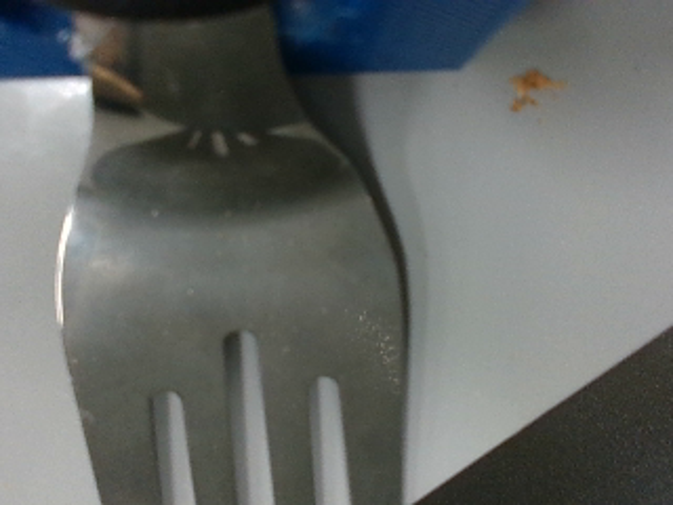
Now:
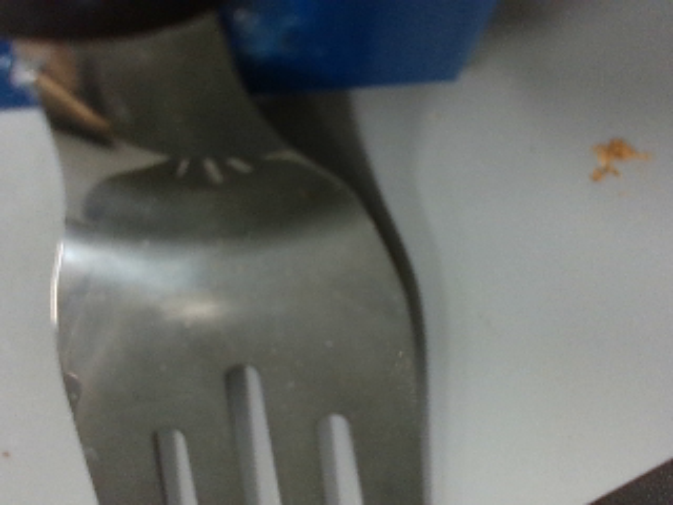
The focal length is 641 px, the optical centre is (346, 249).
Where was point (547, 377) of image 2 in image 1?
[485, 304]
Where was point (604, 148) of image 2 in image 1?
[521, 79]
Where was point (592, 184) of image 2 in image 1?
[512, 114]
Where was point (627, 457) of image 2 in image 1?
[565, 374]
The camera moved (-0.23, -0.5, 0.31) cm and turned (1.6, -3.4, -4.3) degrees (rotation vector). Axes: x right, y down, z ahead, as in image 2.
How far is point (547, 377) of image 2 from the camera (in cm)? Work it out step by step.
In image 1: (485, 304)
Lens distortion: small
Corrected for the turn = (485, 304) rotated by (-1.6, 3.4, 4.3) degrees = (521, 335)
Parallax in y = 335 - 377 = -42 px
Pixels from centre = 335 - 249 = 86 px
Depth = (focal length * move down - pixels from centre * move ahead) / parallax = (641 * (-0.5) - 86 * 0.31) / (-42) = (-320.5 - 26.66) / (-42) = -347.16 / (-42) = 8.3 cm
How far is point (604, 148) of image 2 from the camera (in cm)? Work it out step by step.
In image 1: (521, 79)
Lens distortion: small
Corrected for the turn = (521, 79) rotated by (-1.6, 3.4, 4.3) degrees = (573, 110)
Parallax in y = 110 - 148 = -38 px
Pixels from centre = 110 - 249 = -139 px
Depth = (focal length * move down - pixels from centre * move ahead) / parallax = (641 * (-0.5) - (-139) * 0.31) / (-38) = (-320.5 - (-43.09)) / (-38) = -277.41 / (-38) = 7.3 cm
